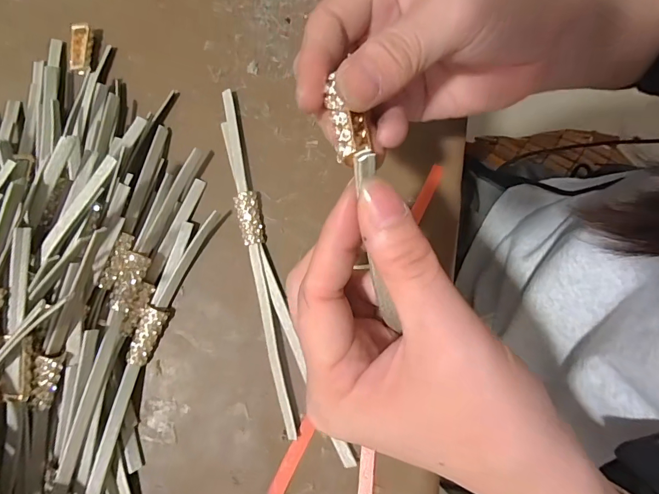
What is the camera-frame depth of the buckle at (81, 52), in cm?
29.7
